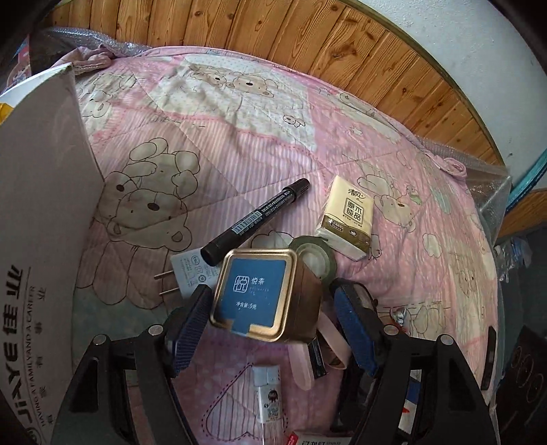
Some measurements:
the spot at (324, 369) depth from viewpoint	13 centimeters.
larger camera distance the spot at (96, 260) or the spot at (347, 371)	The spot at (347, 371).
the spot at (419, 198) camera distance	31 centimeters.
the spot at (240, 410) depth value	11 centimeters.
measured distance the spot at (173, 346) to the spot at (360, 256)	17 centimeters.
